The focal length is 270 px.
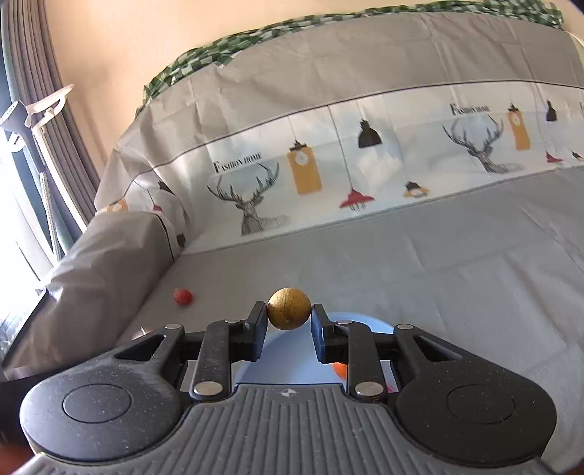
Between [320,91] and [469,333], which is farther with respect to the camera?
[320,91]

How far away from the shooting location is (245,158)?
0.650m

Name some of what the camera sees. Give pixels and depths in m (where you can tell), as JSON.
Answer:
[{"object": "grey sofa cover", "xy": [456, 263], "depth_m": 0.351}, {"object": "small red fruit", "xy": [183, 296], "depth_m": 0.463}, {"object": "small round brownish-gold fruit", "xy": [289, 308], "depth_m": 0.129}, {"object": "pale blue plate", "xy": [360, 320]}]

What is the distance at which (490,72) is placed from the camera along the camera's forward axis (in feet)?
1.508

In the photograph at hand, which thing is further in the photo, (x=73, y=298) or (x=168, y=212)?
(x=168, y=212)

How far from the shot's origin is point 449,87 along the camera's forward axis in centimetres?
50.5

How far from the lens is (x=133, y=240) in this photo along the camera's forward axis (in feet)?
1.602

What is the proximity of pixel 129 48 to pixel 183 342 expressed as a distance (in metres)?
1.060

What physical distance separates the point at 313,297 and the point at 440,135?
0.498m

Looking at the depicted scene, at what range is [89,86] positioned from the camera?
0.723 metres

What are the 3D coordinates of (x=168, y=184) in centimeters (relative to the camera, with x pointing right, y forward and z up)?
(-31.9, 67.4, 16.1)

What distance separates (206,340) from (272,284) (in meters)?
0.377

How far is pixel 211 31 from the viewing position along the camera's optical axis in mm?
630

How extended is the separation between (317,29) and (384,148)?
35.1 centimetres

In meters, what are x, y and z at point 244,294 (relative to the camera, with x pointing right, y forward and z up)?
(-0.074, 0.457, -0.083)

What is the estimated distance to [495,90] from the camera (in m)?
0.473

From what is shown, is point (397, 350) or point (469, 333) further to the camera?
point (469, 333)

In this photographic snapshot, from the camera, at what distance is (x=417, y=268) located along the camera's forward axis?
0.376 m
